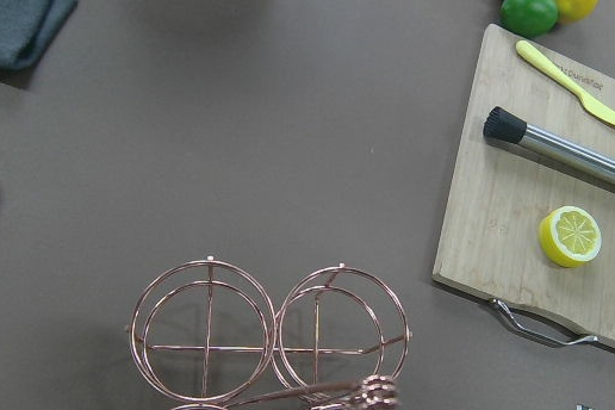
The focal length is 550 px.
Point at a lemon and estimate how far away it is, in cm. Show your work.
Pixel: (570, 233)
Opposite edges: (553, 211), (587, 261)
Size in the image = √((587 − 553)² + (261 − 211)²) = 60 px
Physical size ≈ 5.9 cm
Depth = focal length × physical size ÷ size in the image = 550 × 5.9 ÷ 60 = 54.1 cm
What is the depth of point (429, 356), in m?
0.502
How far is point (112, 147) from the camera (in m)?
0.491
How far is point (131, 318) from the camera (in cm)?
44.5
